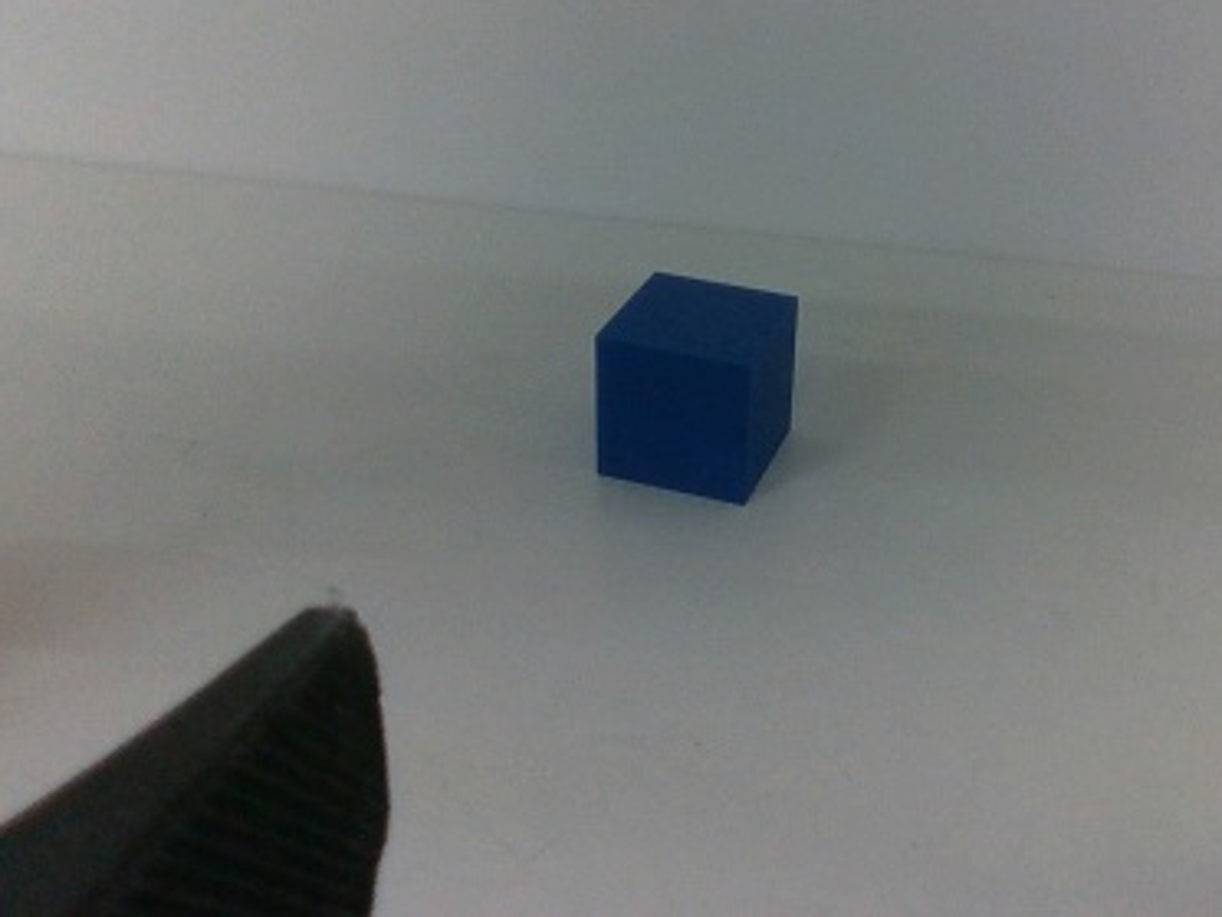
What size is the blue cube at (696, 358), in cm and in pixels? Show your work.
Physical span ≈ 6.9 cm
Edges: (674, 491), (710, 281)
Span in the image = √((710 - 674)² + (491 - 281)²) = 213 px
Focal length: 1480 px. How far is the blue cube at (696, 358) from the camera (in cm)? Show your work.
Depth = focal length × physical span / span in the image = 1480 × 6.9 / 213 = 47.9 cm
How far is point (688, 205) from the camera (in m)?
0.65
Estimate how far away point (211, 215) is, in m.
0.65
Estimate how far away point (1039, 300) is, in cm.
60.4
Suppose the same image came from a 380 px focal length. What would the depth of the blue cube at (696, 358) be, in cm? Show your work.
Depth = focal length × physical span / span in the image = 380 × 6.9 / 213 = 12.3 cm
